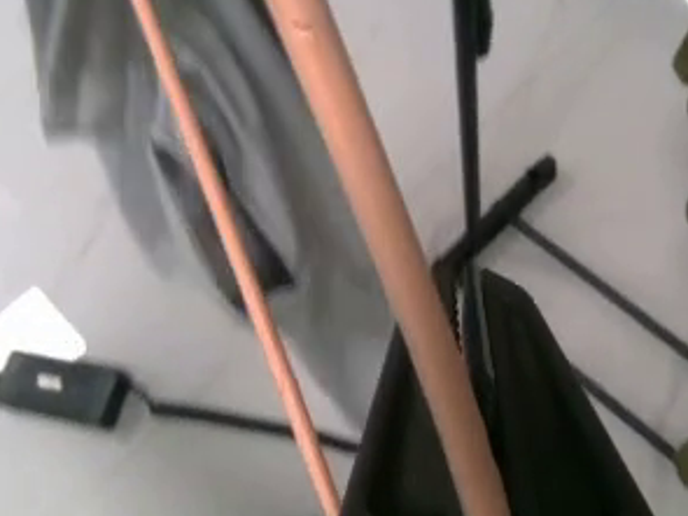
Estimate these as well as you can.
How far off is the surface at (637,239) from whoever took this picture? Answer in a sentence. That's 4.1 ft.
Guess how far the surface at (15,38) is from the lens. Tell me briefly. Approximately 5.5 ft.
At what distance from the camera does the surface at (661,349) appear? Answer in a sentence. The depth is 3.8 ft.
